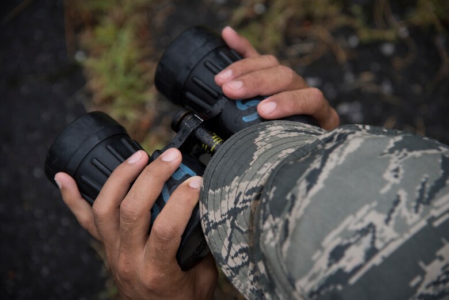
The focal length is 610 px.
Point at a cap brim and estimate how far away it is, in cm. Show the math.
Pixel: (244, 194)
Opposite edges: (224, 272), (267, 122)
Apparent span = √((267 − 224)² + (272 − 122)²) = 156 px
Physical span ≈ 11.9 cm
Depth = focal length × physical span / apparent span = 610 × 11.9 / 156 = 46.5 cm
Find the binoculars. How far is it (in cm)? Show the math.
Pixel: (190, 125)
Opposite edges: (82, 194), (240, 59)
Apparent span = √((240 − 82)² + (194 − 59)²) = 208 px
Physical span ≈ 18.6 cm
Depth = focal length × physical span / apparent span = 610 × 18.6 / 208 = 54.5 cm
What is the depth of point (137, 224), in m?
0.500
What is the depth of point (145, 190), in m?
0.492
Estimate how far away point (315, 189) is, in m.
0.399
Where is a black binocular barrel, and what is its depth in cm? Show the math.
Pixel: (103, 156)
Opposite edges: (63, 130), (208, 250)
Apparent span = √((208 − 63)² + (250 − 130)²) = 188 px
Physical span ≈ 16.5 cm
Depth = focal length × physical span / apparent span = 610 × 16.5 / 188 = 53.5 cm
